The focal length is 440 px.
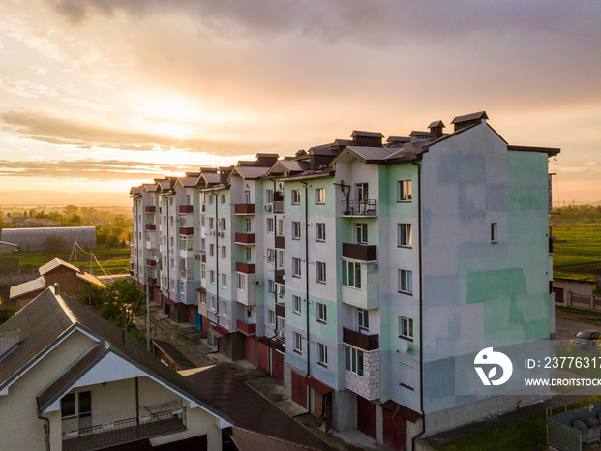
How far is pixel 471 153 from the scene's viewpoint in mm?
25109

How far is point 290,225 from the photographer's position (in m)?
31.6

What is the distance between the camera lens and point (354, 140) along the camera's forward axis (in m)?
29.7

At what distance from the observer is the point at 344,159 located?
26539 mm

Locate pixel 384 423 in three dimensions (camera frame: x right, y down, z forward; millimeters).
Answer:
(4745, 11155, 24906)

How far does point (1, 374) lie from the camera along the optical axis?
1503cm

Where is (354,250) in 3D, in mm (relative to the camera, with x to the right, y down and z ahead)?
(3125, 1424, 25490)

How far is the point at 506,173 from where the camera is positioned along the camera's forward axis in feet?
87.7

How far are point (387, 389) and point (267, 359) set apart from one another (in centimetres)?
1408

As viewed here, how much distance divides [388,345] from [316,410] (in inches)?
300

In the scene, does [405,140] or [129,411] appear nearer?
[129,411]

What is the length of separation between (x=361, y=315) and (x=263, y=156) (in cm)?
2083

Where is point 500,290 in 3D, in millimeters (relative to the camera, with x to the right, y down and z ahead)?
(11949, 3898, 26336)

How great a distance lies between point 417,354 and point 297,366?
9.75m

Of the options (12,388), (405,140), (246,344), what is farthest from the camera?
(246,344)

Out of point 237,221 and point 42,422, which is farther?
point 237,221

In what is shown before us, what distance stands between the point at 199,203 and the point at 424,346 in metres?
35.3

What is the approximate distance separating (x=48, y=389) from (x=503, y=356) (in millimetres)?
23744

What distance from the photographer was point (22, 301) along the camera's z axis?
160ft

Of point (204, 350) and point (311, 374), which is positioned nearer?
point (311, 374)

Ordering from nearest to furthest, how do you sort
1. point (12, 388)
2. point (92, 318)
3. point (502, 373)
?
1. point (12, 388)
2. point (92, 318)
3. point (502, 373)

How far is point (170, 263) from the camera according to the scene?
186 ft

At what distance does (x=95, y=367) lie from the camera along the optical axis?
45.8ft
